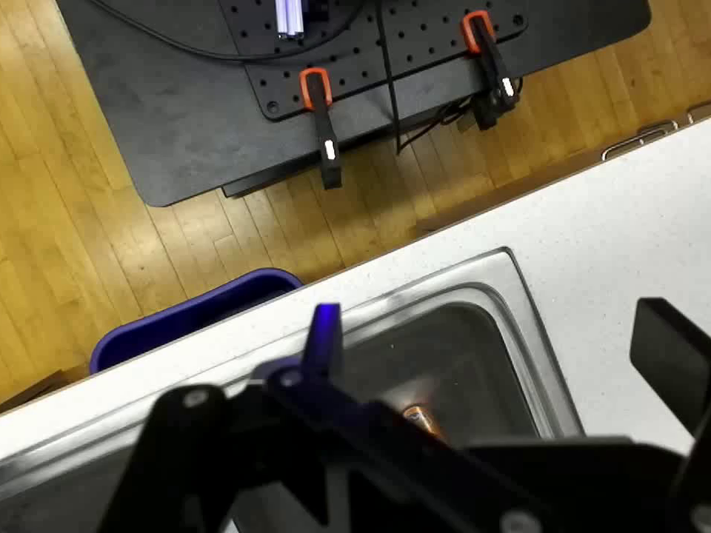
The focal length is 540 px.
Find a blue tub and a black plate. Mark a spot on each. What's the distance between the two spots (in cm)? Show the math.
Blue tub: at (195, 314), depth ≈ 100.2 cm
Black plate: at (418, 41), depth ≈ 57.6 cm
Difference in the image plane ≈ 51.1 cm
Depth difference = 100.2 - 57.6 = 42.6 cm
Distance = sqrt(difference in the image plane^2 + depth difference^2) = sqrt(51.1^2 + 42.6^2) = 66.5 cm
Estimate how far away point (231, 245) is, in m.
1.43
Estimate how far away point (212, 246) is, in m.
1.42
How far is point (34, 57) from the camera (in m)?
1.32
